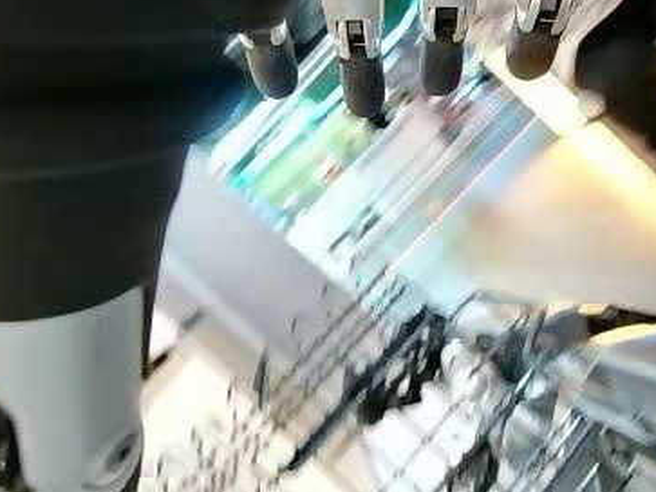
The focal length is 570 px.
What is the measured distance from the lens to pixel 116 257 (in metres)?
0.077

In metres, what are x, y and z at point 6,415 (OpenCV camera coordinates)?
(-0.047, 0.025, 0.087)

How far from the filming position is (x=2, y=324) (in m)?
0.078

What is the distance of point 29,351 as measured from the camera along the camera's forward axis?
0.268 ft

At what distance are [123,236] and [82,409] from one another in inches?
1.28

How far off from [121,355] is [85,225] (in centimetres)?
2.6

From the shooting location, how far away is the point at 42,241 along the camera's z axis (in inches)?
2.80

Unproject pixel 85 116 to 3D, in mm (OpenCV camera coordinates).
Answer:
(-26, -14, 62)

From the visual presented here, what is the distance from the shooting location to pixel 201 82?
67 millimetres

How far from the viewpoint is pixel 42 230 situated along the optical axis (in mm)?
70

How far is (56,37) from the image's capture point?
56 millimetres

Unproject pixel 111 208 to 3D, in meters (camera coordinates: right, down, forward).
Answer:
(-0.027, -0.005, 0.072)

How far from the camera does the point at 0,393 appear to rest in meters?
0.085

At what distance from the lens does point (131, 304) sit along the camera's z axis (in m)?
0.085
